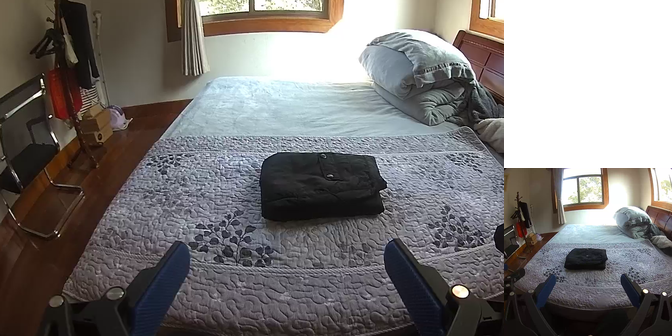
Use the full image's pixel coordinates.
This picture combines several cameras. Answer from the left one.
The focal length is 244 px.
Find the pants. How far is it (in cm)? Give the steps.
Pixel: (321, 185)
Edges: (260, 188), (385, 180)
Apparent span = sqrt((385 - 260)^2 + (188 - 180)^2) = 125 px
True span: about 33.9 cm
Distance from the camera = focal length * true span / apparent span = 244 * 33.9 / 125 = 66.2 cm
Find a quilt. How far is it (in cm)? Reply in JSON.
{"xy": [327, 282], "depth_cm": 46.2}
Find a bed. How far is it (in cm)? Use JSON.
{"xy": [287, 108], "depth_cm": 127.6}
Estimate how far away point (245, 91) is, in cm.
145.4
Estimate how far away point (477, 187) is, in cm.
69.1
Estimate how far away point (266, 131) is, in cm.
106.2
